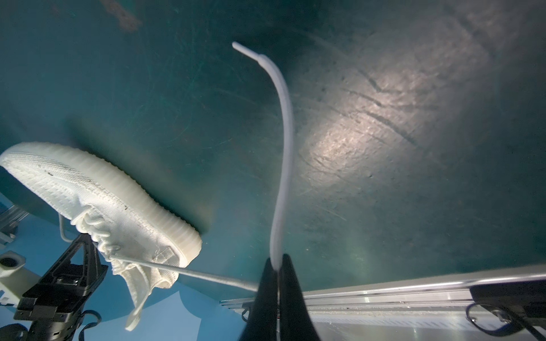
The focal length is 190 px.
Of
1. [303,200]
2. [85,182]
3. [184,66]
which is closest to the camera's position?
[184,66]

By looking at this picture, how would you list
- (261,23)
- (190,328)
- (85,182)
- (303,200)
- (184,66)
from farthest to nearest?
1. (190,328)
2. (85,182)
3. (303,200)
4. (184,66)
5. (261,23)

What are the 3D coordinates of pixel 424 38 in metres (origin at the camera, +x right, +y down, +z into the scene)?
(0.064, -0.047, 0.082)

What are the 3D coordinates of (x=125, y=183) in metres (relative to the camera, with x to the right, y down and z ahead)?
(-0.179, 0.031, 0.228)

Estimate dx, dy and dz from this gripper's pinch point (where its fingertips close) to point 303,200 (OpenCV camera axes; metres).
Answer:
(0.026, -0.012, 0.082)

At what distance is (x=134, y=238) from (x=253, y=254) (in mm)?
161

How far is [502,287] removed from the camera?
0.563ft

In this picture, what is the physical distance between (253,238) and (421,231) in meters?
0.19

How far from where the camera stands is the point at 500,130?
0.318 ft

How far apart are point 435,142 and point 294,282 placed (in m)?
0.11

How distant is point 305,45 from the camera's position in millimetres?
95

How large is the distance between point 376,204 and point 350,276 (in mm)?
157

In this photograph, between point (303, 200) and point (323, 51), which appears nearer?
point (323, 51)

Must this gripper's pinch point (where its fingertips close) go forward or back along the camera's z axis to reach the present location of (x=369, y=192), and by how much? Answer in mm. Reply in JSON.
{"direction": "forward", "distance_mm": 54}

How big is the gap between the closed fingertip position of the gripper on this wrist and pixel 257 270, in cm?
28.7

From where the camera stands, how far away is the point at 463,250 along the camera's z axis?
16.5 centimetres

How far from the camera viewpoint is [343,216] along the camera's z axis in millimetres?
177

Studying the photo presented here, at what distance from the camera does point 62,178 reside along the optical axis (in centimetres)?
21.5

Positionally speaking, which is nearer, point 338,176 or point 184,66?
point 184,66

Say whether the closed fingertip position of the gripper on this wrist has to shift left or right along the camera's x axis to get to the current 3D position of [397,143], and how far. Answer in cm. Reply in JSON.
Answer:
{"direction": "right", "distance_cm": 7.4}

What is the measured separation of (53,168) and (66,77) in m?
0.12

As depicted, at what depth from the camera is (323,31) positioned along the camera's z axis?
89mm

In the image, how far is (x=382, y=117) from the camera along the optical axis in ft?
0.35

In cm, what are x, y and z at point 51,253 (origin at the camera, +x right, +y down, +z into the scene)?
(-69.6, 28.5, 59.5)

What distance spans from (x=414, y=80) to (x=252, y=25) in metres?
0.08

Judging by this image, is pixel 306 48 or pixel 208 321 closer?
pixel 306 48

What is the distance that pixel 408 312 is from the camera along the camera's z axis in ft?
0.92
